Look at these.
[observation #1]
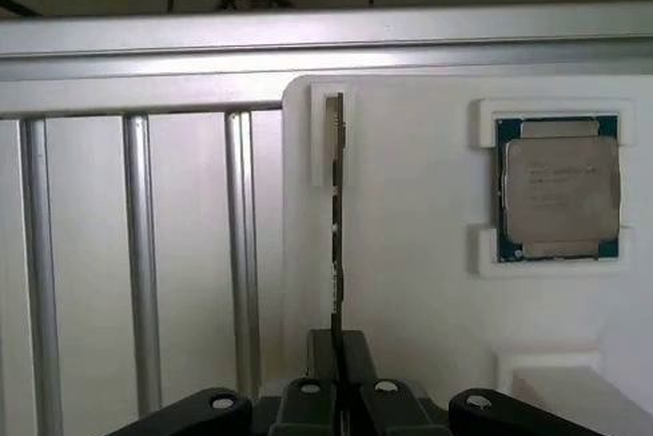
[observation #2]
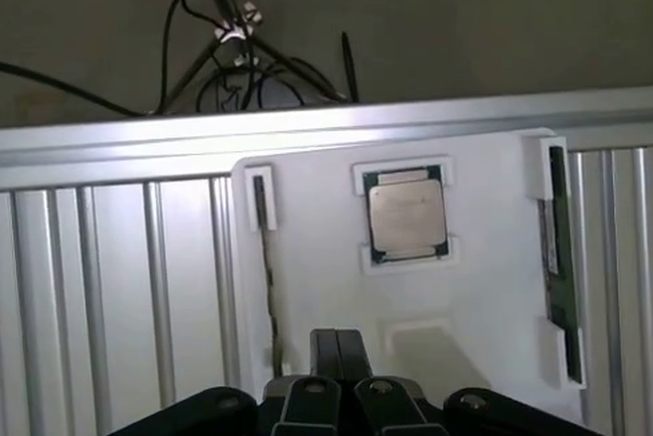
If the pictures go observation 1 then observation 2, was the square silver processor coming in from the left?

no

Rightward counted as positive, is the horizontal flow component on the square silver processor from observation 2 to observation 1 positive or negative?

positive

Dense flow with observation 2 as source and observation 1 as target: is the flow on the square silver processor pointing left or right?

right

